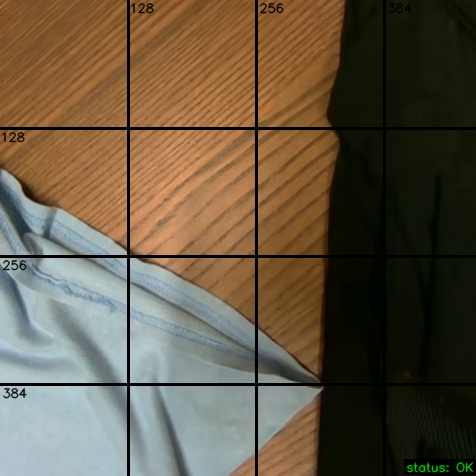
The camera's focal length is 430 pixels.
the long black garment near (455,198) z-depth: 25.0 cm
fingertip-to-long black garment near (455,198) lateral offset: 15.7 cm right
